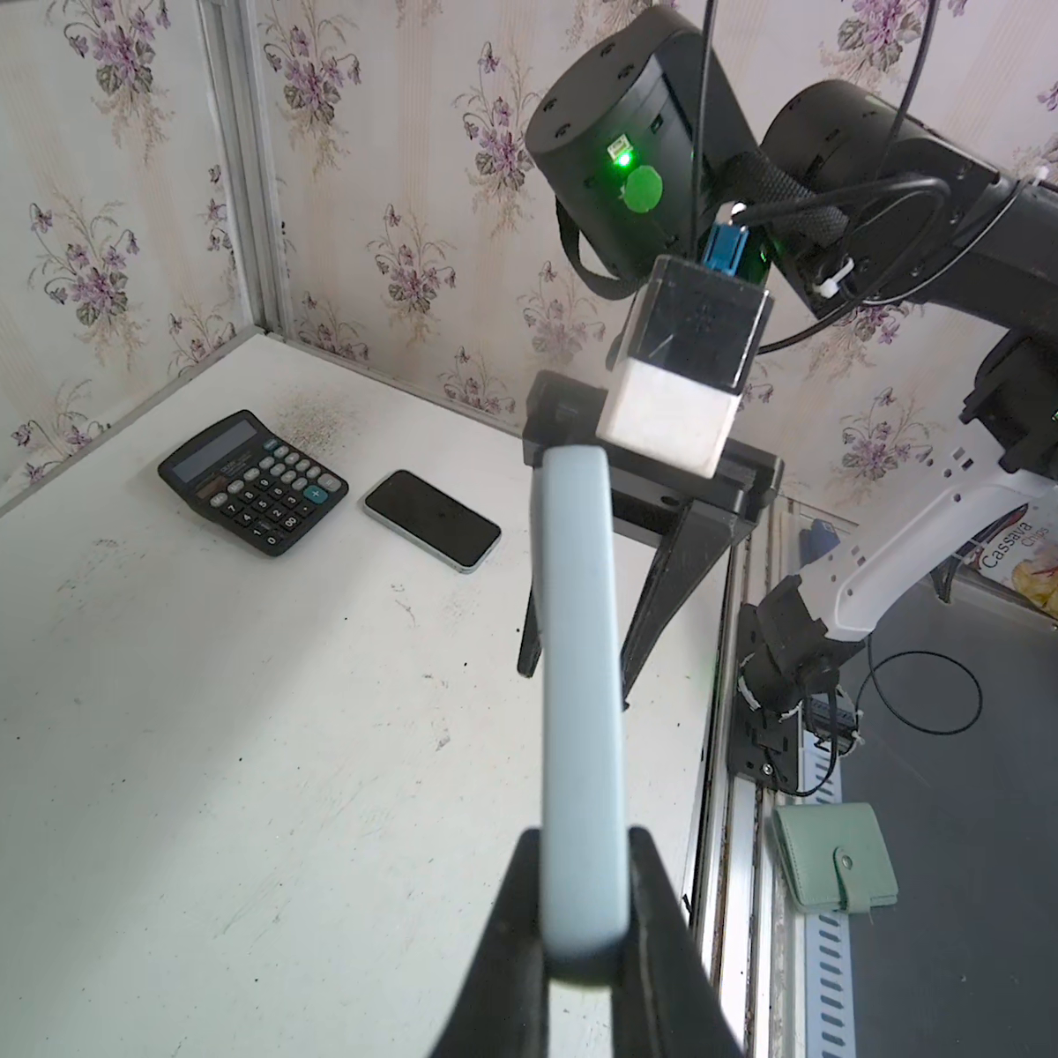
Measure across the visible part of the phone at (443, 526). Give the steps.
Physical size ≈ 15.0 cm
Endpoints: (376, 485), (487, 553)
Size in pixels = √((487 − 376)² + (553 − 485)²) = 130 px
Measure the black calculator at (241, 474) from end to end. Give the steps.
Physical size ≈ 15.2 cm
Endpoints: (191, 439), (313, 525)
Size in pixels = √((313 − 191)² + (525 − 439)²) = 149 px
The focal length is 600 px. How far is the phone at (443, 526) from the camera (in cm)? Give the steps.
Depth = focal length × physical size / size in pixels = 600 × 15.0 / 130 = 69.2 cm
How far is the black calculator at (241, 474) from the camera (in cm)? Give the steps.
Depth = focal length × physical size / size in pixels = 600 × 15.2 / 149 = 61.2 cm
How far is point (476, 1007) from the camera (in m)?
0.06
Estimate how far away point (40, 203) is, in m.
0.56
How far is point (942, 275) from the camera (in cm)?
26.3
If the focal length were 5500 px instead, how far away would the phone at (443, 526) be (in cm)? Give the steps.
Depth = focal length × physical size / size in pixels = 5500 × 15.0 / 130 = 634.6 cm
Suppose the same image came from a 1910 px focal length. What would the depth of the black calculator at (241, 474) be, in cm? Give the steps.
Depth = focal length × physical size / size in pixels = 1910 × 15.2 / 149 = 194.8 cm
